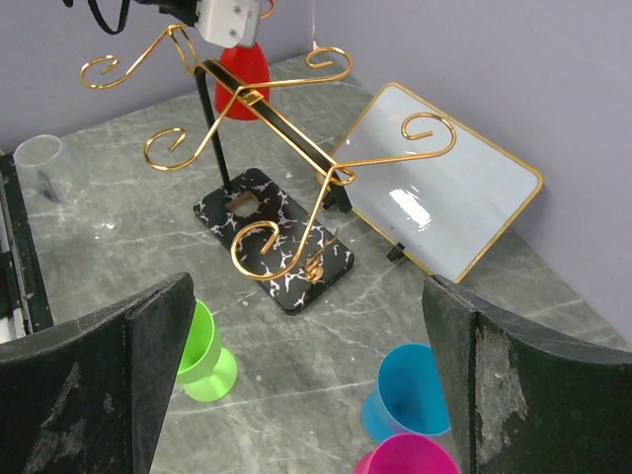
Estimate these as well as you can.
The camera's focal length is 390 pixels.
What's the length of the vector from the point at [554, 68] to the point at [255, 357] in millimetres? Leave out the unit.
543
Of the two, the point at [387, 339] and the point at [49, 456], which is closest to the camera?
point at [49, 456]
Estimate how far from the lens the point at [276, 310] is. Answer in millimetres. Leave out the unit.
577
